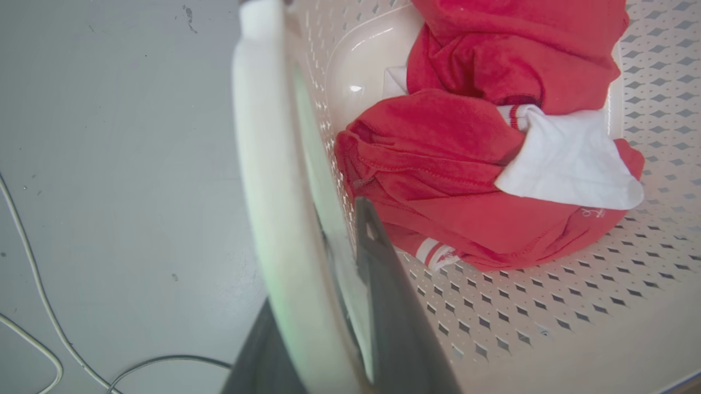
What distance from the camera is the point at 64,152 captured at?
16.26 inches

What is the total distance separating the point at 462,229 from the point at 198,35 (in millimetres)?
454

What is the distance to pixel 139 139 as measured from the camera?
41.8cm

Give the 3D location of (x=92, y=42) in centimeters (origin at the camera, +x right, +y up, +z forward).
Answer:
(-39.4, 22.5, 39.0)

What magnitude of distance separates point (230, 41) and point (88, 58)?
225 mm

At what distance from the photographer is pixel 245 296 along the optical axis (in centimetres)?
46.8

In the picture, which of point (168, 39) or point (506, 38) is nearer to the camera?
point (506, 38)

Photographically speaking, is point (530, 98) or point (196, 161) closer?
point (530, 98)

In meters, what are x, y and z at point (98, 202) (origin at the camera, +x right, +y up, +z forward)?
(-0.414, -0.023, 0.429)

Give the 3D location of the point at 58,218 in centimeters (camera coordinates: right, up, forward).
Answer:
(-49.0, -5.1, 42.9)

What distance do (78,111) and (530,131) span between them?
1.977ft

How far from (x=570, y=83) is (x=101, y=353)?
2.511ft

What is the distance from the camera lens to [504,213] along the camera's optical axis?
200mm

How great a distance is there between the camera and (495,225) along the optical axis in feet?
0.656

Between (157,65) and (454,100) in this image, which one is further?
(157,65)

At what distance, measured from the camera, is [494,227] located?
0.656 feet

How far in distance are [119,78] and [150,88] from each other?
0.052 metres

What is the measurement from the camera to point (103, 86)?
40.1 cm

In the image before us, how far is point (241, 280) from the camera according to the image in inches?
18.24

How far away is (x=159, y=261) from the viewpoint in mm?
450

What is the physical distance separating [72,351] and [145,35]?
55.7cm
